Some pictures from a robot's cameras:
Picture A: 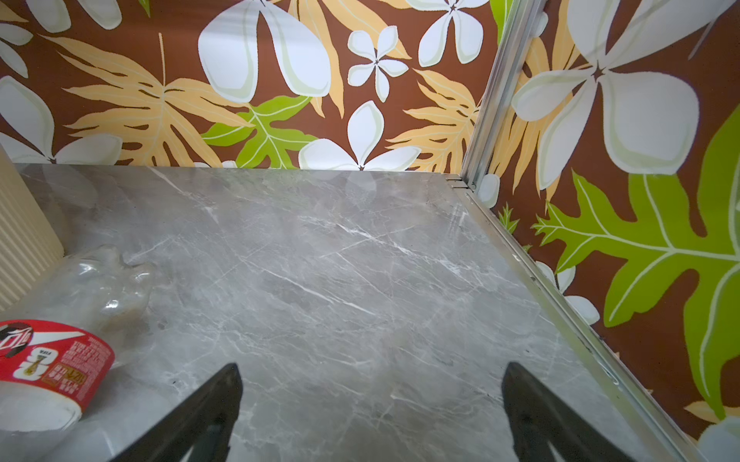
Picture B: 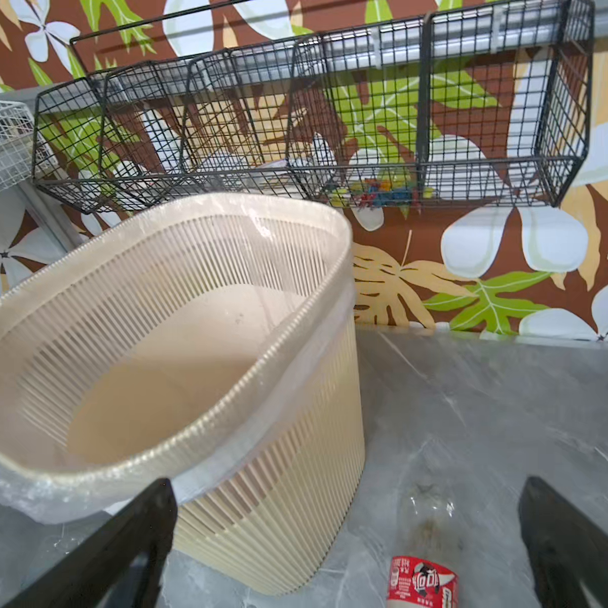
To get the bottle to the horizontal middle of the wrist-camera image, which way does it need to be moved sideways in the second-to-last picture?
Right.
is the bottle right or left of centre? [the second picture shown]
Right.
